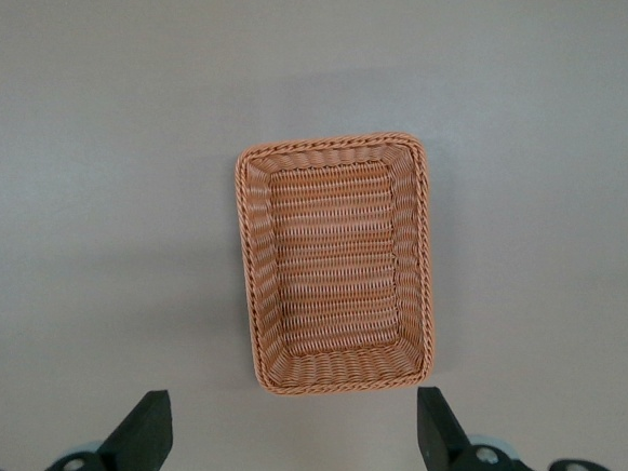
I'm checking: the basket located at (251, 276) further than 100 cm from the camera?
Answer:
No
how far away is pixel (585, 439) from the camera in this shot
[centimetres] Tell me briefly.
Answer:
That's 62.3 cm.
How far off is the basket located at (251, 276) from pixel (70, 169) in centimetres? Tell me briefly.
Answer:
~30.8 cm
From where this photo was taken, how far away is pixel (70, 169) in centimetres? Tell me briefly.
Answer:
It's roughly 60.5 cm from the lens.
